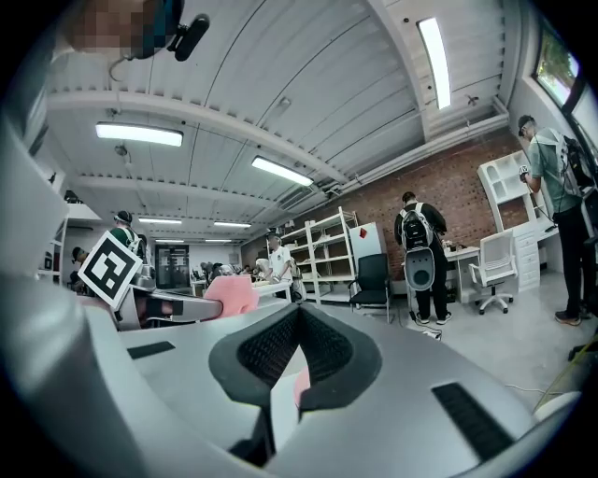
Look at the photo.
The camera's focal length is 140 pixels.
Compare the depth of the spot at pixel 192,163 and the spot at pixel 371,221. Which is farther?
Of the spot at pixel 192,163 and the spot at pixel 371,221, the more remote from the camera is the spot at pixel 371,221.
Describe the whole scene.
A grey gripper with dark textured jaws fills the foreground, with a black-and-white square marker at the left. Behind it is a bright room with a white ceiling, strip lights, a brick wall, shelves, desks and office chairs. Several people are standing around the room, and some of them wear backpacks.
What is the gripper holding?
It doesn't clearly appear to be holding anything, though something pink and white shows in the gap between its dark jaws.
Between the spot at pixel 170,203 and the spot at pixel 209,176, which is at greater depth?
From the camera's viewpoint, the farther of the spot at pixel 170,203 and the spot at pixel 209,176 is the spot at pixel 170,203.
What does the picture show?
A fisheye view over a gripper into a large room where several people, some wearing backpacks, stand near desks and shelves.
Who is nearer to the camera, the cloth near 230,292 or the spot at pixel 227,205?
Weighing the cloth near 230,292 against the spot at pixel 227,205 for camera distance, the nearer is the cloth near 230,292.
